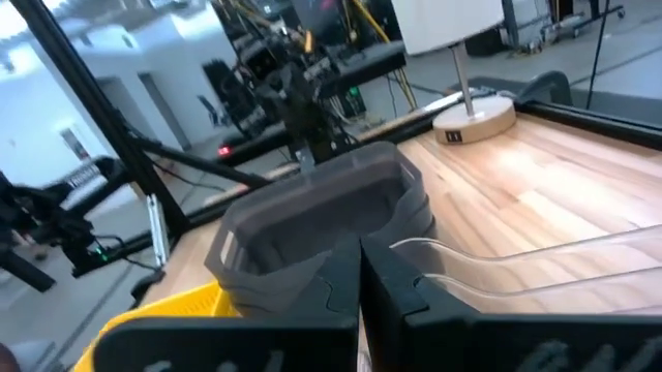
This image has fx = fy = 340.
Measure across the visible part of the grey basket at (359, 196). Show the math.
Actual size ≈ 19.0 cm
Edge pixels: (216, 276), (421, 176)
Size in the image = √((421 − 216)² + (276 − 176)²) = 228 px
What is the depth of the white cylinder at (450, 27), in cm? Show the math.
Actual size ≈ 14.0 cm
Edge pixels: (399, 27), (491, 27)
Size in the image = 491 − 399 = 92 px
Depth = focal length × actual size ÷ size in the image = 340 × 14.0 ÷ 92 = 51.7 cm
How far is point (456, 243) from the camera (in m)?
0.37
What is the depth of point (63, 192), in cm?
78.6
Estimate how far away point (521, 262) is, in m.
0.31
